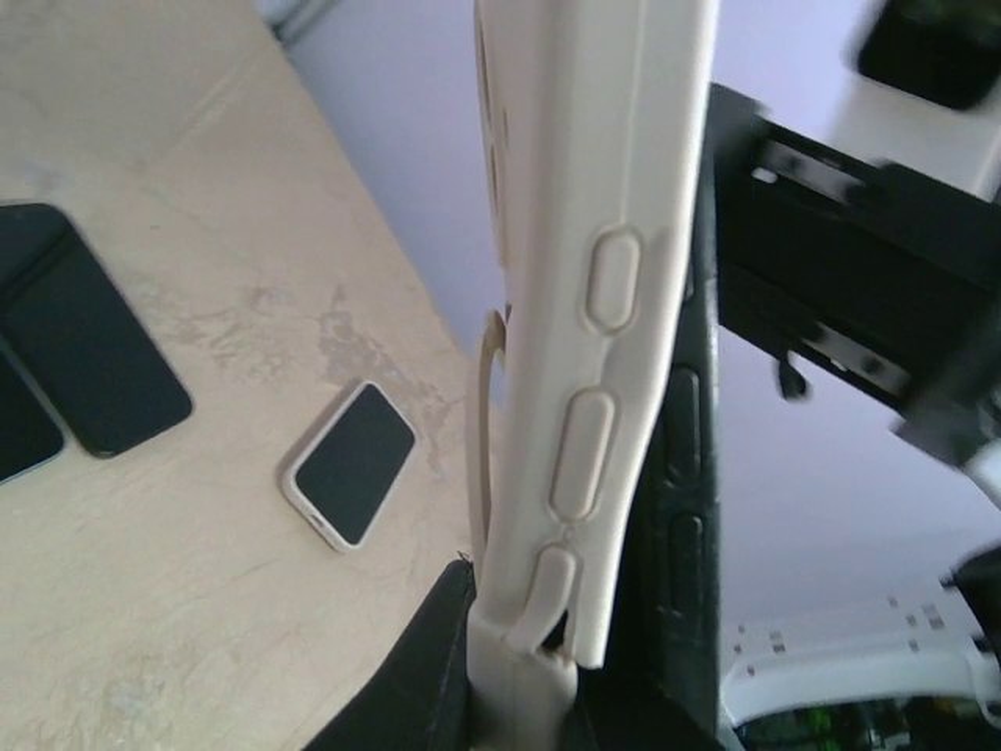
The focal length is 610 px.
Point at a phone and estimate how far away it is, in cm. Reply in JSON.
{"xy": [338, 484], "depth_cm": 44.3}
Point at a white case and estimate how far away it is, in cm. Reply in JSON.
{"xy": [591, 85], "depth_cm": 4.2}
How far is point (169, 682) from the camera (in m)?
0.300
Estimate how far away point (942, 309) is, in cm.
17.5
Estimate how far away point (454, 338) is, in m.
0.724
